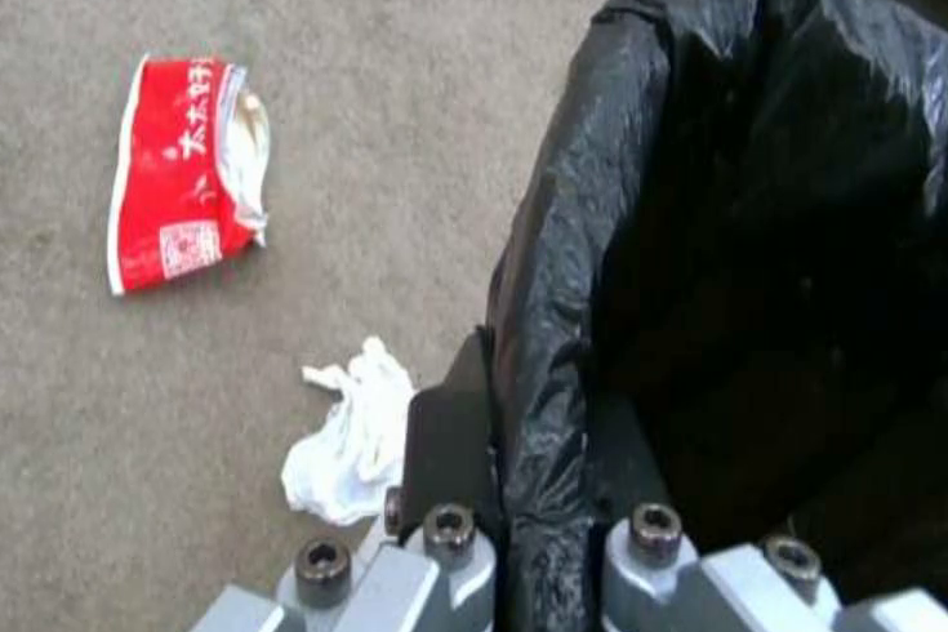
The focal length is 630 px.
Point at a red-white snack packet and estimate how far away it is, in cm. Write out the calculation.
Pixel: (194, 138)
Edges: (185, 272), (193, 60)
Size in pixels = √((193 − 185)² + (272 − 60)²) = 212 px
True size ≈ 14.4 cm
Depth = focal length × true size ÷ size in pixels = 630 × 14.4 ÷ 212 = 42.8 cm
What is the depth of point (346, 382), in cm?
42.3
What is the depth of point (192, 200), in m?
0.412
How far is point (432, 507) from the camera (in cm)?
9.5
